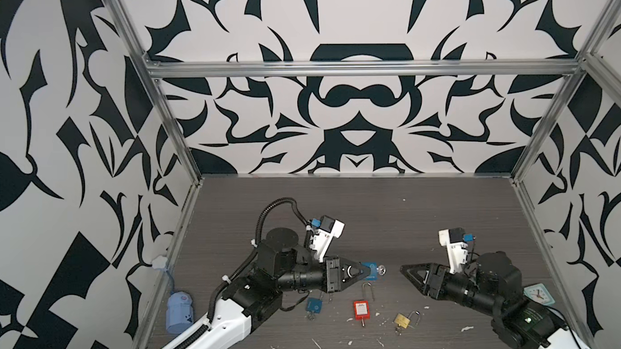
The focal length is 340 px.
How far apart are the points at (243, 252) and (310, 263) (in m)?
0.129
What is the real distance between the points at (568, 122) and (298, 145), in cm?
84.5
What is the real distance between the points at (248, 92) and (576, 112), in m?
0.980
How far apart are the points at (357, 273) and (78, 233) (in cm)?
60.5
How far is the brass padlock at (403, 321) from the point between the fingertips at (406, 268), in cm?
23.0
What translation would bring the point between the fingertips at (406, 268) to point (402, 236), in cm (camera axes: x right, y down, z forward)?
-2.0, -7.5, -6.2
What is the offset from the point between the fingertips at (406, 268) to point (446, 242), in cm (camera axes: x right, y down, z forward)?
7.1, -6.2, -5.3
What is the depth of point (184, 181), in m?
1.249
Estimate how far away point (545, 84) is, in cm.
102.7
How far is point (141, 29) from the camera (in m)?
0.885
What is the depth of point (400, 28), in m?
0.893
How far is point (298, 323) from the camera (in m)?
0.894
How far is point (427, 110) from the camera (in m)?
1.088
